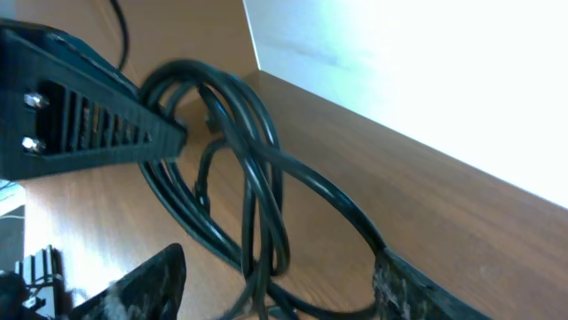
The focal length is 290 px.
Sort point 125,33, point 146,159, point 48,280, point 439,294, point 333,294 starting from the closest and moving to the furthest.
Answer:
point 439,294
point 146,159
point 333,294
point 48,280
point 125,33

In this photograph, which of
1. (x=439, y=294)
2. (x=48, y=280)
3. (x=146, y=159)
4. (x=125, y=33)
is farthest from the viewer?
(x=125, y=33)

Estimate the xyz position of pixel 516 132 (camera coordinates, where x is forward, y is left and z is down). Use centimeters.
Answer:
(48.2, -39.6, -4.4)

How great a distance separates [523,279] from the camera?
1.327 ft

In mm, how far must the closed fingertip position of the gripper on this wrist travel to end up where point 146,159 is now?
93

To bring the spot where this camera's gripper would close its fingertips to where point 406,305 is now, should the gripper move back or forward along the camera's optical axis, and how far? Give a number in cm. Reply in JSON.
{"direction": "back", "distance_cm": 2.1}

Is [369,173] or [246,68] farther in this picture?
[246,68]

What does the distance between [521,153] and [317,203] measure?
0.365 m

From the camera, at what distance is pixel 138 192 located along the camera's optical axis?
679 millimetres

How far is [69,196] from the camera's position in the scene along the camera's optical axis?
706mm

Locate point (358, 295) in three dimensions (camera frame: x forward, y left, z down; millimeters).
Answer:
(424, -114, 202)

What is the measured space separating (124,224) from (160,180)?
0.539m

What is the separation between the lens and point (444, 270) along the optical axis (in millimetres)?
431

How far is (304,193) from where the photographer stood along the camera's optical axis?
1.949ft

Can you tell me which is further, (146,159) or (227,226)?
(227,226)

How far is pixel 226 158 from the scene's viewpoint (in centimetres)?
72.4

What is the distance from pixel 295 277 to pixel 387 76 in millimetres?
467

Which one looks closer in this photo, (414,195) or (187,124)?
(414,195)

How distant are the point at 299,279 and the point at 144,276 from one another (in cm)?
42.3

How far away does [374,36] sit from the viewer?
0.617 meters

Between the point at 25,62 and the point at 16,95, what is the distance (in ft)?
0.048

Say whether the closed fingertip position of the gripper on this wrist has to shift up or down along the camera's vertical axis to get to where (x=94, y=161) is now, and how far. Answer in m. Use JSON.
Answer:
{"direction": "up", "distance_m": 0.034}

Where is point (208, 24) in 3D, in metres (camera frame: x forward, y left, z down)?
(0.927, 0.238, -0.433)

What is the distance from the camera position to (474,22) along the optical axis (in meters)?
0.453

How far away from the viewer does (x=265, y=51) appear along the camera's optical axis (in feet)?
3.311

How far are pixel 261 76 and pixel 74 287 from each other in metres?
0.826

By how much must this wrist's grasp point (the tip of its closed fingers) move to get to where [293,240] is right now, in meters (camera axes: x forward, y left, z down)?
(0.418, -0.021, 0.110)
